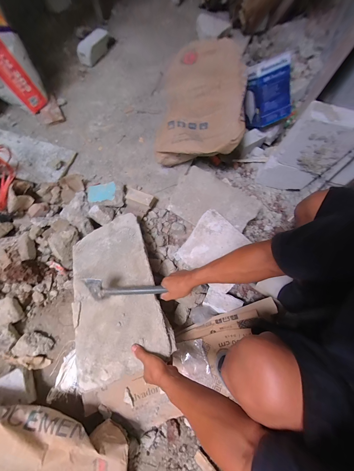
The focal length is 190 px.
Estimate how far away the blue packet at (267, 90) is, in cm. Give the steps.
Opposite edges: (267, 59), (267, 126)
Actual size ≈ 29.5 cm
Size in pixels = 126 − 59 = 67 px
Distance from the camera = focal length × actual size ÷ size in pixels = 190 × 29.5 ÷ 67 = 83.7 cm
